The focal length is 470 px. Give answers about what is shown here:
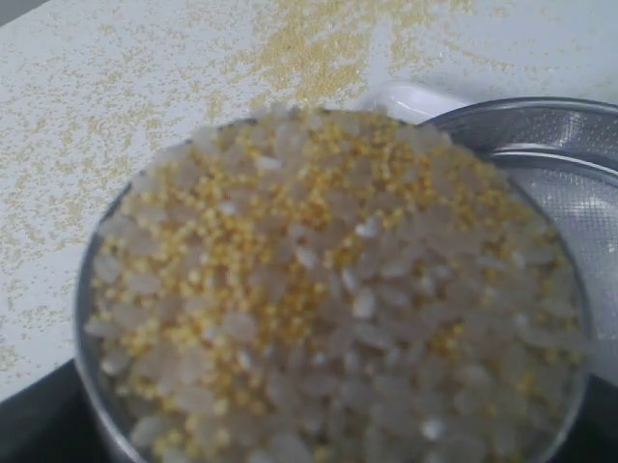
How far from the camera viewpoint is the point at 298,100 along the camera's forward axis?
0.342 meters

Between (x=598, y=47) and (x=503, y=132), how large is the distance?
126 millimetres

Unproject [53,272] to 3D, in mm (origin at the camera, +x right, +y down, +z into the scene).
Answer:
(-163, 40, 307)

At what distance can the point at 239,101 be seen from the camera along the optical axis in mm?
352

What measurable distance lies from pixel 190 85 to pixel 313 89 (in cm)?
9.8

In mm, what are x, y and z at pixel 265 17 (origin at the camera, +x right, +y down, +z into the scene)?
(-36, -159, 393)

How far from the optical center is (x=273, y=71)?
36.1cm

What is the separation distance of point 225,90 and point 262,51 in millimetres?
45

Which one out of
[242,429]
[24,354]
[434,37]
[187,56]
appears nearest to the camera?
[242,429]

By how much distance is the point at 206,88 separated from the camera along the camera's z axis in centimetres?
36.5

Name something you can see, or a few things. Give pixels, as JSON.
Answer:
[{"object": "grains", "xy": [338, 289]}]

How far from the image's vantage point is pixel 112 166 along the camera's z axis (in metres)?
0.343

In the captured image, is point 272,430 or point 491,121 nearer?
point 272,430

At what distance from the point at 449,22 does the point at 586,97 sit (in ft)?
0.368

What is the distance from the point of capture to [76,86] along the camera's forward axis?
1.291 feet

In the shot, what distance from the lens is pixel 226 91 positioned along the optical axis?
0.360 meters

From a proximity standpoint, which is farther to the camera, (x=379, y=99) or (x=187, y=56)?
(x=187, y=56)

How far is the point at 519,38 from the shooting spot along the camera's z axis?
0.334 m
